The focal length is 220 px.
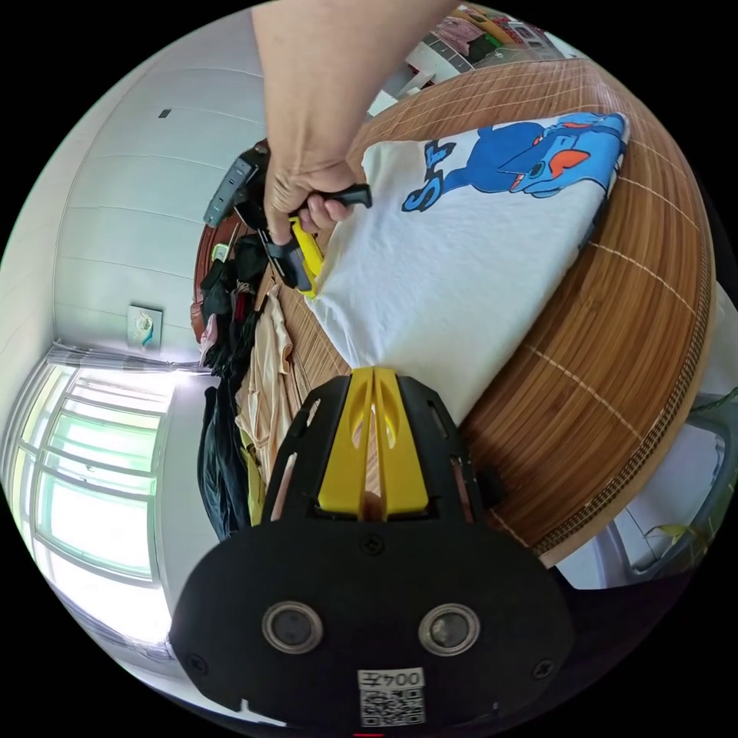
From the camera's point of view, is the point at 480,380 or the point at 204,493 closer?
the point at 480,380

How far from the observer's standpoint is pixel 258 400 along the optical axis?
2.207 ft

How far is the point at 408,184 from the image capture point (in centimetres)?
30.6

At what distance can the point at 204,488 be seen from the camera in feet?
2.823

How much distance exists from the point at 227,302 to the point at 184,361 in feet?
7.275

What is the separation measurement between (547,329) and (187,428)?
3583mm

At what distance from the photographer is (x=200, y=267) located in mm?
2240

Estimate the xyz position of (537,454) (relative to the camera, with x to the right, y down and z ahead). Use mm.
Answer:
(113, 53, 118)

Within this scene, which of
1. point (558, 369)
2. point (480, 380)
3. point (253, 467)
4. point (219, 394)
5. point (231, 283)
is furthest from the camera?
point (231, 283)

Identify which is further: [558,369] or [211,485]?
[211,485]

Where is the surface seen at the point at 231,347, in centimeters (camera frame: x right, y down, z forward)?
(-126.8, -26.7, 167.3)

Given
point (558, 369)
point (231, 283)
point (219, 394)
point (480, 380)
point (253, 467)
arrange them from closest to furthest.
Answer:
point (558, 369) < point (480, 380) < point (253, 467) < point (219, 394) < point (231, 283)

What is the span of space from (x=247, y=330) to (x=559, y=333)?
1.338m

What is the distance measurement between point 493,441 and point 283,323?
77.1cm

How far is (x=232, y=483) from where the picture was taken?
683 mm

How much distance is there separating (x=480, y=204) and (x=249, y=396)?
82.8 cm

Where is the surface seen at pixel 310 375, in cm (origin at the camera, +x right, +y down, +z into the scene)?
(-15.1, -0.4, 50.3)

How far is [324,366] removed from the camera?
45.2 centimetres

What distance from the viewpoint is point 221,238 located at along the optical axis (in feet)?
6.964

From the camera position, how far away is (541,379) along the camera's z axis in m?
0.123

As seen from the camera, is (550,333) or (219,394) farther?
(219,394)

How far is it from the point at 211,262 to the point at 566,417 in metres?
3.599

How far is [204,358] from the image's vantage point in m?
1.689
